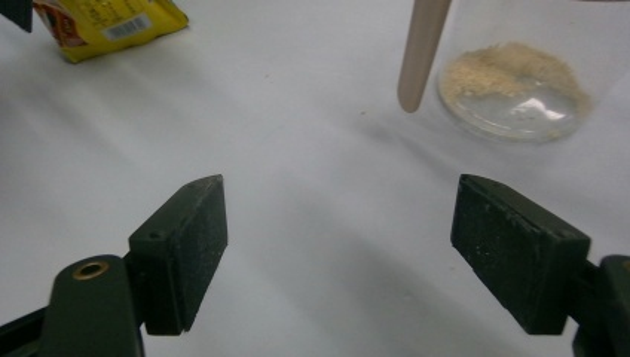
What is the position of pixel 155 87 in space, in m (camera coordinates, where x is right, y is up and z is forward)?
(-0.114, 0.065, 0.231)

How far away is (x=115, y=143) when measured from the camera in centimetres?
20.4

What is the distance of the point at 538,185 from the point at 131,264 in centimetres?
16.8

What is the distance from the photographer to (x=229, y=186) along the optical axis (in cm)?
17.4

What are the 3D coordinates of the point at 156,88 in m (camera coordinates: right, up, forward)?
(-0.113, 0.064, 0.230)

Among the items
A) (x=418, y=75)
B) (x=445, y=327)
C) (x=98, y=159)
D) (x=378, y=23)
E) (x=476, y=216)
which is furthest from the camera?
(x=378, y=23)

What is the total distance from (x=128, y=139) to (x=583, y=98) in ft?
0.883

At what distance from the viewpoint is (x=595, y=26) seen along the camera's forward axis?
0.686ft

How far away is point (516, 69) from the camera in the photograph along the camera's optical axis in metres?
0.197

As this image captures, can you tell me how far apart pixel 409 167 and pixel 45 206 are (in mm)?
205

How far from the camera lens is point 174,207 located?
76mm

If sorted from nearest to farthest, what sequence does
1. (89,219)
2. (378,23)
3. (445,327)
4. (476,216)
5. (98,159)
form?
(476,216)
(445,327)
(89,219)
(98,159)
(378,23)

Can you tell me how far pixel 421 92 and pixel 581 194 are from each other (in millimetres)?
86

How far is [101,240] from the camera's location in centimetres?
16.6

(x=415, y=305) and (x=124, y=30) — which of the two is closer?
(x=415, y=305)

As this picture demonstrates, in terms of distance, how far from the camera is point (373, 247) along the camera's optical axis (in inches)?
5.72

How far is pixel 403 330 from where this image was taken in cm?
12.5

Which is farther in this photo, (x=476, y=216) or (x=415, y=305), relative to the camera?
(x=415, y=305)

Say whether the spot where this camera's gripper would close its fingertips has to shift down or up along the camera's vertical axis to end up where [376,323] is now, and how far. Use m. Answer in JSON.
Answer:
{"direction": "down", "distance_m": 0.051}

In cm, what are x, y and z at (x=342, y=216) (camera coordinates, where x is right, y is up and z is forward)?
(1.4, -1.8, 15.6)

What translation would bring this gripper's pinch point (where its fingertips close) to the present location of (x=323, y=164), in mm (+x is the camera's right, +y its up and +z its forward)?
(-4, 14, 62)

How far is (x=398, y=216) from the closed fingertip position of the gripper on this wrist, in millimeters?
52

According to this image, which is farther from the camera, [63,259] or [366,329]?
[63,259]

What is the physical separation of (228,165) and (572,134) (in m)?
0.183

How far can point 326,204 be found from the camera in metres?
0.160

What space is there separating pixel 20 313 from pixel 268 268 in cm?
11.5

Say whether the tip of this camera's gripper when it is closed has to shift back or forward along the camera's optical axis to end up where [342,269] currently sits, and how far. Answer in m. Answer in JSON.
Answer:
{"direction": "forward", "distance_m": 0.029}
